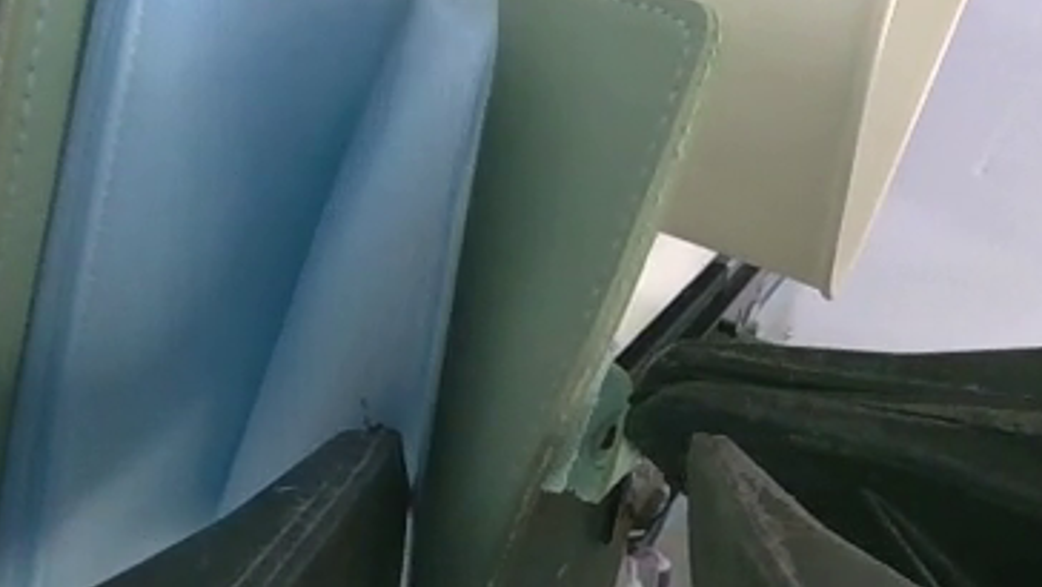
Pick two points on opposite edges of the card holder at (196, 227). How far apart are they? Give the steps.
Actual size: about 4.7 cm
Opposite edges: (45, 233), (447, 310)
Apparent size = sqrt((447 - 45)^2 + (310 - 233)^2) = 409 px
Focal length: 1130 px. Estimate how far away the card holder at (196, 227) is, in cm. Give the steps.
Depth = focal length * actual size / apparent size = 1130 * 4.7 / 409 = 13.0 cm
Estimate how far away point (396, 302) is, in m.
0.140
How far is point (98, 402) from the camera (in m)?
0.139
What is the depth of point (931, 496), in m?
0.171
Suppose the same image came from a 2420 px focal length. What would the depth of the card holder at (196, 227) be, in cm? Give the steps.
Depth = focal length * actual size / apparent size = 2420 * 4.7 / 409 = 27.8 cm
